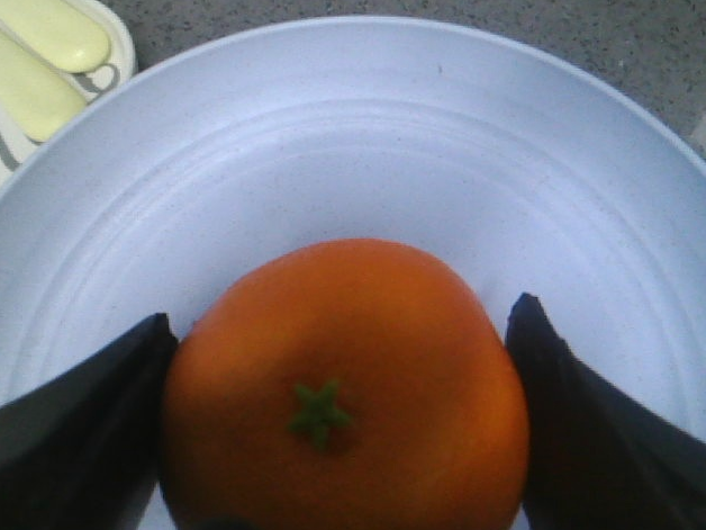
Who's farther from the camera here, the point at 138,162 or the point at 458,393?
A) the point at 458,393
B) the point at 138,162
B)
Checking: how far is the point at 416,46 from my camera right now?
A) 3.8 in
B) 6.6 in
B)
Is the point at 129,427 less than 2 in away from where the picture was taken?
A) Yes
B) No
B)
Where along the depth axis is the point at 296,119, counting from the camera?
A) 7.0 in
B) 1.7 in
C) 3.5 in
A)
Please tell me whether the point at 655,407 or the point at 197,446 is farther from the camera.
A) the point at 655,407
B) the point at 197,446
A)
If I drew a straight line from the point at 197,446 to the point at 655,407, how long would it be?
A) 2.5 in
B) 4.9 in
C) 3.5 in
B)
